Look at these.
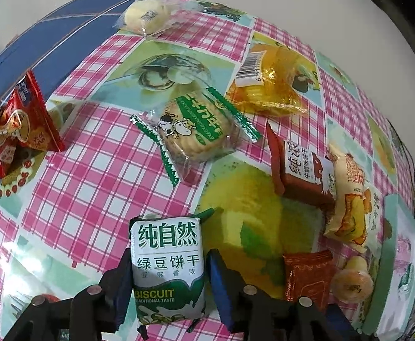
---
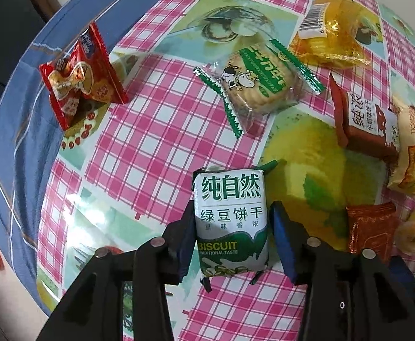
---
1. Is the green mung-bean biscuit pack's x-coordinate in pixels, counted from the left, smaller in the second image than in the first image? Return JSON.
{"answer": "no"}
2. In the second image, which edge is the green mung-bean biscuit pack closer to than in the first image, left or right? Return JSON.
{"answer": "right"}
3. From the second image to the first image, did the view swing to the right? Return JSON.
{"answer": "yes"}
